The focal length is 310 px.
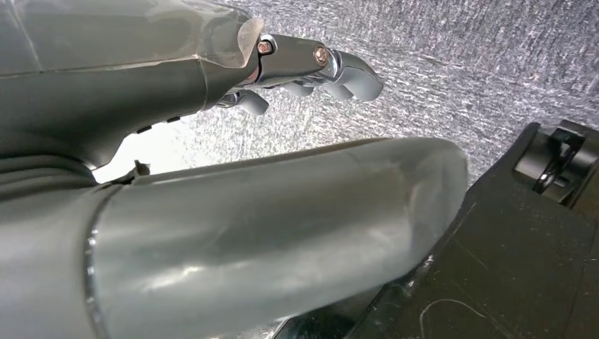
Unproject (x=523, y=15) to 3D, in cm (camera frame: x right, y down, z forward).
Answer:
(36.0, -25.2, 48.6)

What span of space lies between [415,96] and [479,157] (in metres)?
0.168

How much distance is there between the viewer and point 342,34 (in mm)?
691

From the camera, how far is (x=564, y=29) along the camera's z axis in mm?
460

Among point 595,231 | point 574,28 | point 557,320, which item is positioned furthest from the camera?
point 574,28

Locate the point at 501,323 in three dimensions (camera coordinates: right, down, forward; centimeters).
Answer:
(6.4, 4.8, 9.6)

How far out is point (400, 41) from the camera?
0.613m

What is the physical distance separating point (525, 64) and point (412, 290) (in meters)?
0.554

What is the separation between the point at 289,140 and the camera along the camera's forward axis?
2.773 ft

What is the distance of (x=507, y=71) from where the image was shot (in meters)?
0.510

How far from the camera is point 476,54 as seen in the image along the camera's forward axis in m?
0.534

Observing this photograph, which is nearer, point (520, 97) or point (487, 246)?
point (487, 246)

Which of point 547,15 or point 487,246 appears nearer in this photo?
point 487,246

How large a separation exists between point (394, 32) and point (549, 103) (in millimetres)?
302

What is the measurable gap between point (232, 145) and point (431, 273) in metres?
0.935

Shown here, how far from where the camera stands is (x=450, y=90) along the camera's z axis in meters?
0.570

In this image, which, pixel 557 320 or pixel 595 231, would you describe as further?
pixel 595 231

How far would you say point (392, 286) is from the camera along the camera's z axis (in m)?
0.106

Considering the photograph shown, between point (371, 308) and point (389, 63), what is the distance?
620mm

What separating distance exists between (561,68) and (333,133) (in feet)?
1.433

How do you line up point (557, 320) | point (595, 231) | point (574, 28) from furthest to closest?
point (574, 28) > point (595, 231) > point (557, 320)

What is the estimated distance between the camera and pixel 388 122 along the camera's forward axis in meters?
0.659

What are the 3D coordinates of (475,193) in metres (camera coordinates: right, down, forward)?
(0.078, 0.010, 0.134)
